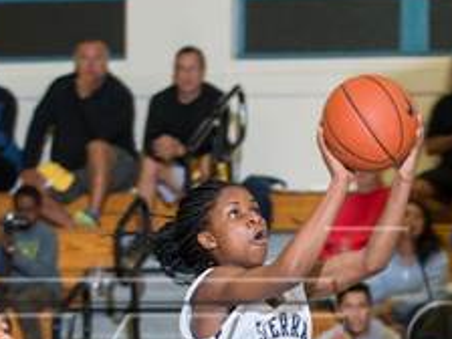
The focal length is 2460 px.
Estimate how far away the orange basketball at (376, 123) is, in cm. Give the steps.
Endpoints: (319, 123), (420, 123)
Physical size ~ 24.9 cm
Size in the image = 420 - 319 = 101 px
Depth = focal length * physical size / size in the image = 2460 * 24.9 / 101 = 606.5 cm
